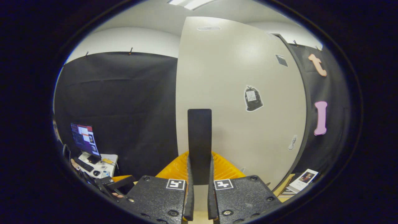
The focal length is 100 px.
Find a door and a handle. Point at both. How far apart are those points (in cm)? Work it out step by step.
Door: at (236, 77), depth ≈ 16.6 cm
Handle: at (199, 140), depth ≈ 11.9 cm
Difference in the image plane ≈ 13.4 cm
Depth difference = 16.6 - 11.9 = 4.7 cm
Straight-line distance = √(difference in the image plane² + depth difference²) = √(13.4² + 4.7²) = 14.2 cm
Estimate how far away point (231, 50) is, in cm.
16.2
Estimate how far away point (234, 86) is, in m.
0.171
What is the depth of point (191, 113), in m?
0.119
